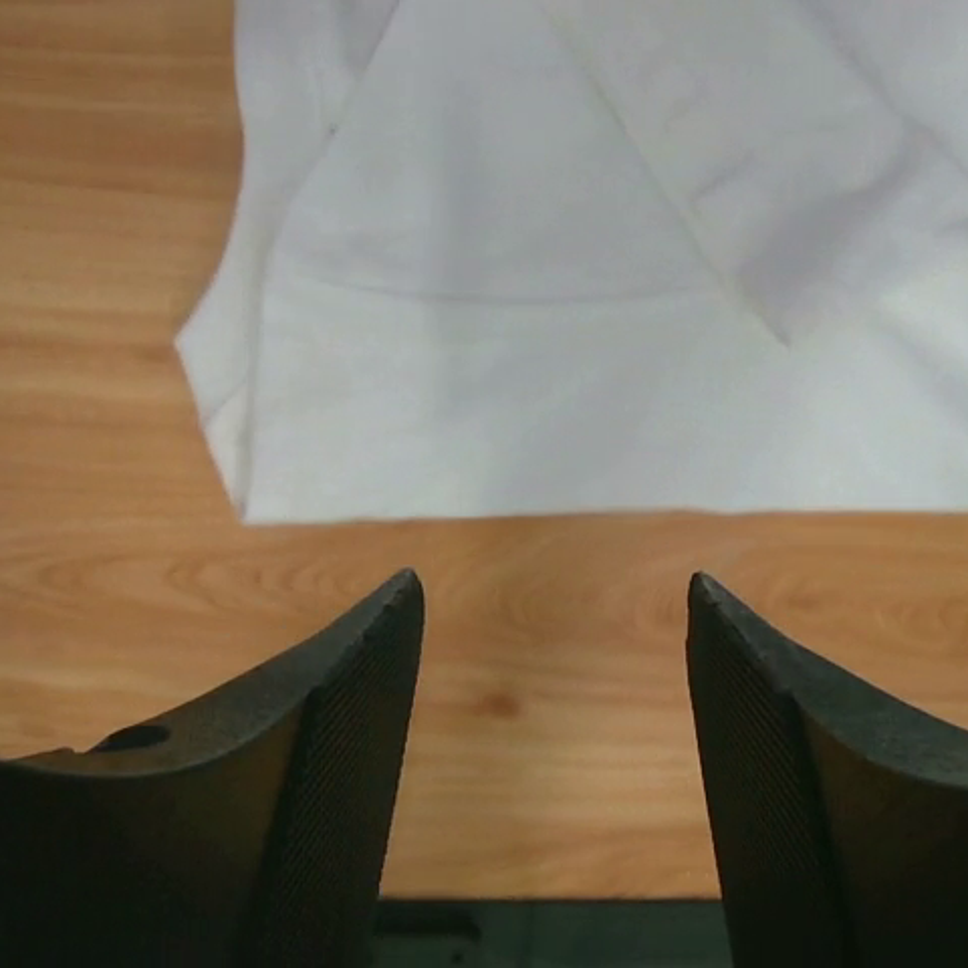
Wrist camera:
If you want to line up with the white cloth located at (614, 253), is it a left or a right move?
From what I can see, right.
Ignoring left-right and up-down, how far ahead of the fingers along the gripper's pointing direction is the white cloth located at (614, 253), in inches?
5.3 in forward.
